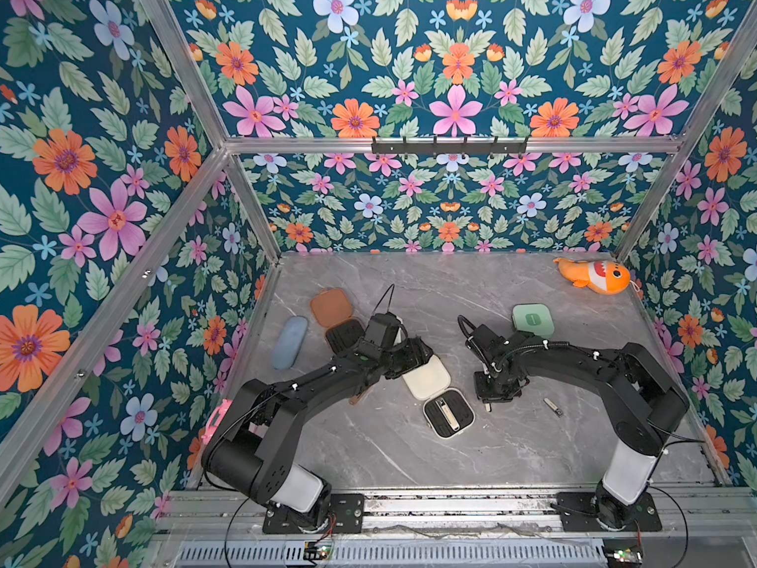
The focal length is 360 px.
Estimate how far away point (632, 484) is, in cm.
59.7
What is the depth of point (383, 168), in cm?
102.1
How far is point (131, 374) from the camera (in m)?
0.692
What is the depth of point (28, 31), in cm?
51.7
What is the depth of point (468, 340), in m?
0.770
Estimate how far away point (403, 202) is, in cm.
111.2
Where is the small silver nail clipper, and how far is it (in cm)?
(555, 409), 88.7 cm
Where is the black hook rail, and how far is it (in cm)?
(495, 147), 93.6 cm
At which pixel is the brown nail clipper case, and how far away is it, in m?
(332, 306), 1.071 m
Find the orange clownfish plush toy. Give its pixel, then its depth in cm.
(602, 276), 106.0 cm
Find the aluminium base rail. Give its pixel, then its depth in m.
(516, 516), 0.761 m
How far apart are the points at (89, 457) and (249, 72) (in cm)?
81.6
